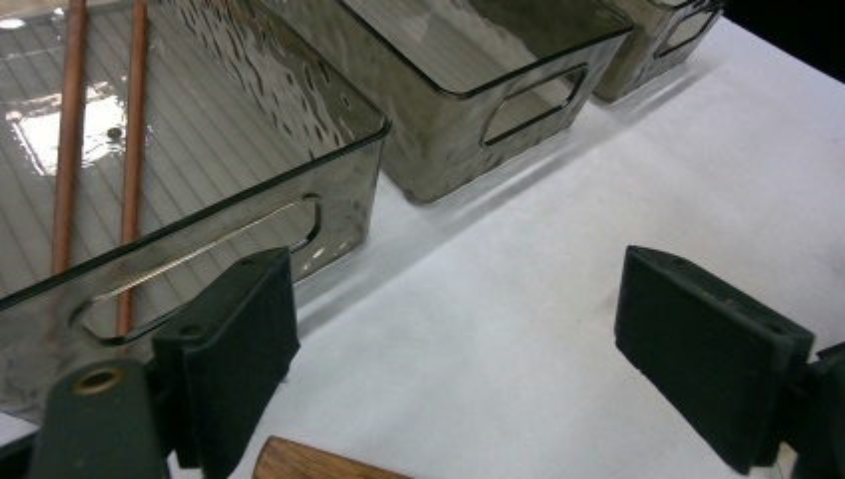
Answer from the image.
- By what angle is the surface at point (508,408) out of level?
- 0°
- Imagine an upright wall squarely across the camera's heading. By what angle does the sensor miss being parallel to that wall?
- 54°
